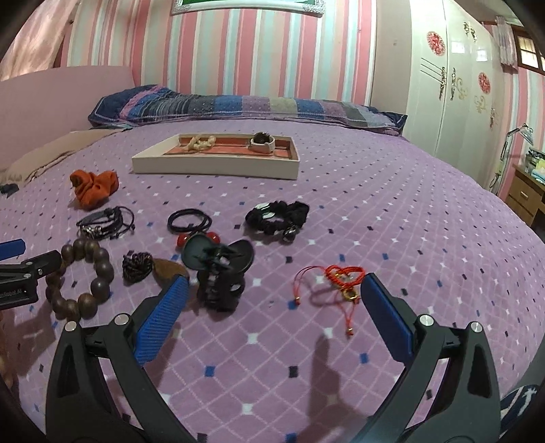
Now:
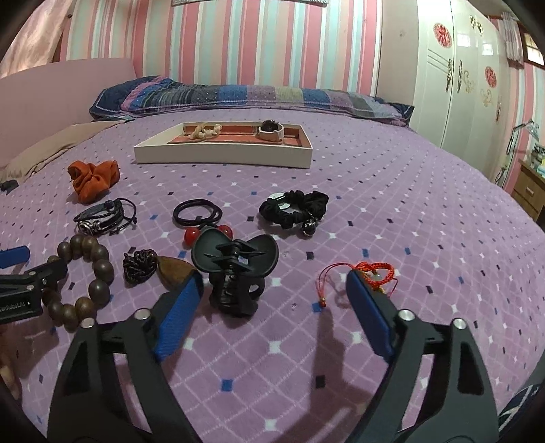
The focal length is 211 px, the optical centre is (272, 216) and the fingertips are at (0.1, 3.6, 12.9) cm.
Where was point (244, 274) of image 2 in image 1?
[223, 272]
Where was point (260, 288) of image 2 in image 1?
[241, 287]
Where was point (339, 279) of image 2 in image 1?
[314, 281]
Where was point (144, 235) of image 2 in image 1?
[141, 240]
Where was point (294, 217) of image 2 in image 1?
[275, 226]
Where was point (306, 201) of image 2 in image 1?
[288, 210]
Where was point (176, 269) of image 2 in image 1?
[169, 269]
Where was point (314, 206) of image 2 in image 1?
[293, 215]
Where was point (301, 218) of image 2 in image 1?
[282, 226]
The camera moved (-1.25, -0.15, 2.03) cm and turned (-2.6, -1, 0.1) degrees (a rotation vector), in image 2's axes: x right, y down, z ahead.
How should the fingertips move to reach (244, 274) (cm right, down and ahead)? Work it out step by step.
In image 1: (223, 272)
Lens distortion: small
With the camera's turn undone = (223, 272) rotated by (2.6, 1, -0.1) degrees = (227, 262)
Parallax in x = 227 - 244 = -17 px
Pixels from centre = 227 - 272 = -45 px
Depth = (focal length · move right - pixels from centre · move ahead) / parallax = (211 · (-1.25) - (-45) · 2.03) / (-17) = (-263.75 - (-91.35)) / (-17) = -172.4 / (-17) = 10.1 cm
Right of the camera = (x - centre x) · depth / focal length = (244 - 272) · 10.1 / 211 = -1.3 cm
Down from the camera = (y - centre y) · depth / focal length = (274 - 216) · 10.1 / 211 = 2.8 cm
Offset = (right, down, depth) - fingertips = (-1.3, 2.8, 10.1) - (0.1, 3.6, 12.9) = (-1.4, -0.8, -2.8) cm
If I closed now, would that point be between the fingertips? maybe
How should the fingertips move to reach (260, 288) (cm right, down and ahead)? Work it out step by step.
In image 1: (241, 287)
Lens distortion: small
With the camera's turn undone = (241, 287) rotated by (2.6, 1, -0.1) degrees = (245, 276)
Parallax in x = 245 - 260 = -15 px
Pixels from centre = 245 - 272 = -27 px
Depth = (focal length · move right - pixels from centre · move ahead) / parallax = (211 · (-1.25) - (-27) · 2.03) / (-15) = (-263.75 - (-54.81)) / (-15) = -208.94 / (-15) = 13.9 cm
Right of the camera ≈ -0.8 cm
Down from the camera ≈ 4.9 cm
Offset = (right, down, depth) - fingertips = (-0.8, 4.9, 13.9) - (0.1, 3.6, 12.9) = (-0.9, 1.3, 1.0) cm
If I closed now, would that point be between the fingertips? maybe
